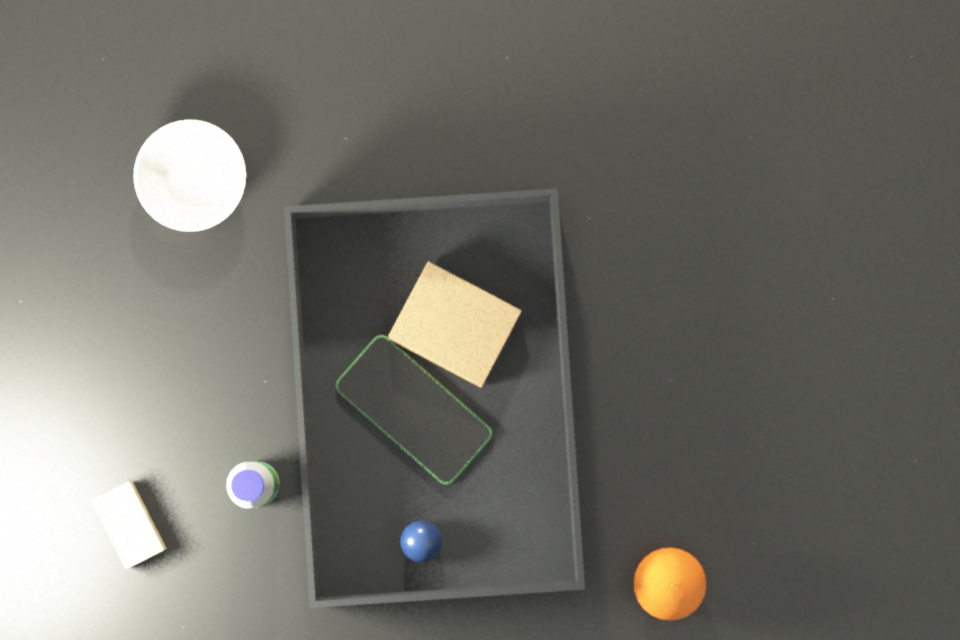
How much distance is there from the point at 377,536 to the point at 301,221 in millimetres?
315

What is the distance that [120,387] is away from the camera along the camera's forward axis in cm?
277.3

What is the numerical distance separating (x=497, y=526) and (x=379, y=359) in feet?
0.650

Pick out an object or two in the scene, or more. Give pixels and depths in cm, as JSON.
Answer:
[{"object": "ball", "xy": [421, 541], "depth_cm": 272.5}, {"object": "box", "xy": [454, 324], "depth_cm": 274.3}]

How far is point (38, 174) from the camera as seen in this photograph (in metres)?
2.782

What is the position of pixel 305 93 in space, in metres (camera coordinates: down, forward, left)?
(-0.221, 2.787, 0.170)

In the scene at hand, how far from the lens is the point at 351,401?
276.2cm

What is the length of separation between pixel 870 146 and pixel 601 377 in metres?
0.346

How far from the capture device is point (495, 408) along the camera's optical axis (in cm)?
277.0

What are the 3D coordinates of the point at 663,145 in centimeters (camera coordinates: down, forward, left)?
(-17.0, 278.6, -17.9)

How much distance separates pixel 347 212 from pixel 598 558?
414 mm

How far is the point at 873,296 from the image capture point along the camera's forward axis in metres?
2.780

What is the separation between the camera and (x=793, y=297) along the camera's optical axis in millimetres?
2779

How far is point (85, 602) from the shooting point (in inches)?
108.79

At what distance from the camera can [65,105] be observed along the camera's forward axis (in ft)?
9.139
